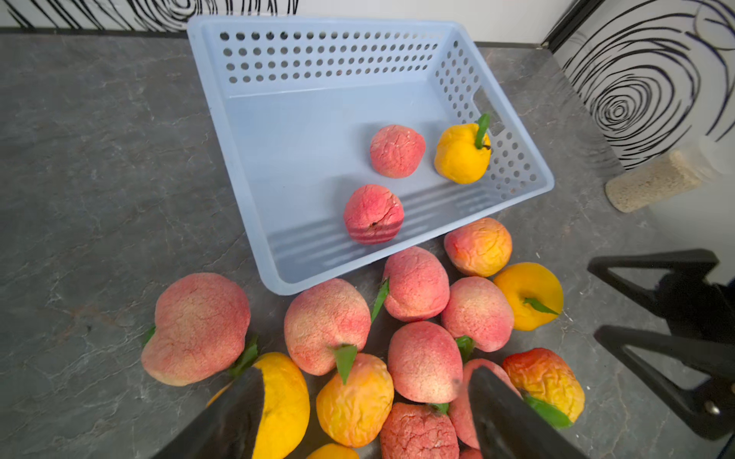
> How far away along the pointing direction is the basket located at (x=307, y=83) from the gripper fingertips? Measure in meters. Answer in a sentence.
Looking down the gripper's axis, the fingertips are behind the basket located at (x=307, y=83) by 0.320 m.
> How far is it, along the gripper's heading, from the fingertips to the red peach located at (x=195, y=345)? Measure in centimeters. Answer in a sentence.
Along where the gripper points, the separation between its tips and the red peach located at (x=195, y=345) is 6.2 cm.
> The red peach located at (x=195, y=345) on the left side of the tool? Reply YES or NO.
YES.
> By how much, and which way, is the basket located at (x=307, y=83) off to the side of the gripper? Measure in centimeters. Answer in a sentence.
The TCP must translate sideways to align with the basket located at (x=307, y=83), by 7.5 cm to the left.
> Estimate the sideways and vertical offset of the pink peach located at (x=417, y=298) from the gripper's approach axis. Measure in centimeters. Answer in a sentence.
To line the gripper up with the pink peach located at (x=417, y=298) in its own frame, it should move 4.8 cm to the right and 7.0 cm down.
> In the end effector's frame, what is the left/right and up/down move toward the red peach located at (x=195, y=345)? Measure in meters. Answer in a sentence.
To center the red peach located at (x=195, y=345) on the tool axis, the gripper moves 0.116 m to the left and 0.056 m down.
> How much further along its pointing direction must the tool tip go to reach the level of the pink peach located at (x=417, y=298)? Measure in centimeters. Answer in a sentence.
The axial distance from the jaws to the pink peach located at (x=417, y=298) is 12.2 cm.
